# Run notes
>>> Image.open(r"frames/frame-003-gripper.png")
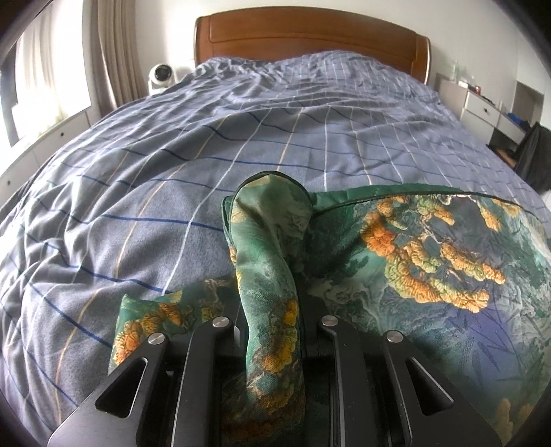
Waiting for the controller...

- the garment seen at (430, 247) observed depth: 4 inches
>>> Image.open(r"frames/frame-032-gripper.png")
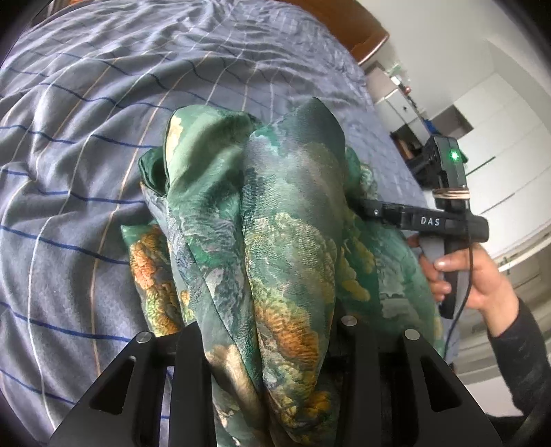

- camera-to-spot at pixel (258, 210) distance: 3 inches
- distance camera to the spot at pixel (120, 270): 4 inches
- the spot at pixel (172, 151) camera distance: 3 inches
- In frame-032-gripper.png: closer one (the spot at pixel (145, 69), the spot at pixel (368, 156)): The spot at pixel (145, 69)
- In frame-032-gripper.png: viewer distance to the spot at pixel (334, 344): 3 inches
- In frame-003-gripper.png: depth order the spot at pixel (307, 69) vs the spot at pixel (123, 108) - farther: The spot at pixel (307, 69)
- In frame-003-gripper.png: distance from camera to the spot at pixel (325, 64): 37 inches
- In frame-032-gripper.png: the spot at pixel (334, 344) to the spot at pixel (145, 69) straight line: 11 inches
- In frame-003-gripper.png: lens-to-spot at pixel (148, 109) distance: 18 inches
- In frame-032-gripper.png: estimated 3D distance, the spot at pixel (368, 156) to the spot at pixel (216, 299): 20 inches
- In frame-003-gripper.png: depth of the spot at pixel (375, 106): 20 inches
